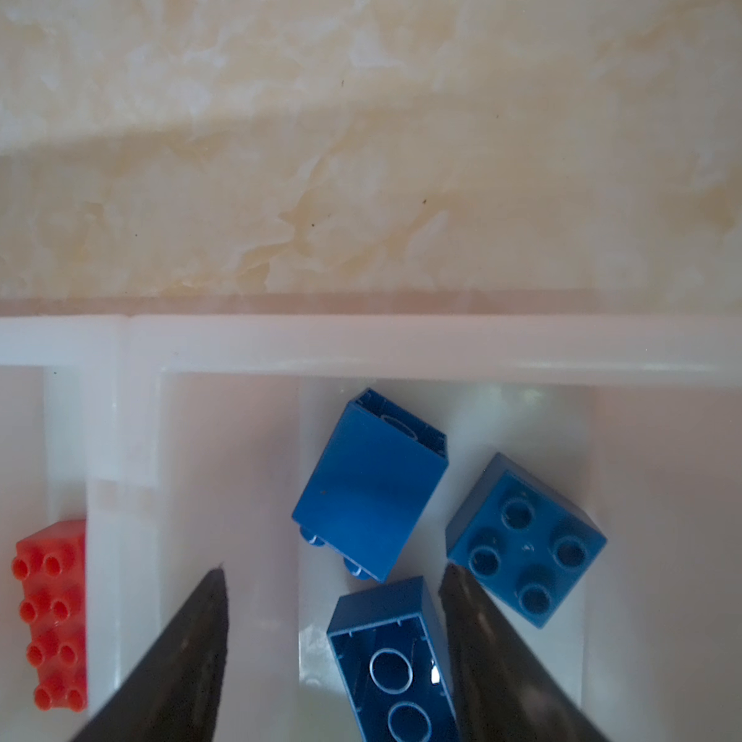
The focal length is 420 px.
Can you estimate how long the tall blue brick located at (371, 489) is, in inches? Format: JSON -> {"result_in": 1.9}
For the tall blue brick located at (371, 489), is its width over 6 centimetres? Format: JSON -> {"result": false}
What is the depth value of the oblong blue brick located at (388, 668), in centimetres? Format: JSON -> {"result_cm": 13.2}
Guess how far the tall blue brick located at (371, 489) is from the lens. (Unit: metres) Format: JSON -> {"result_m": 0.118}
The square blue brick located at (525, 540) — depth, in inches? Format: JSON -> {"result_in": 4.7}
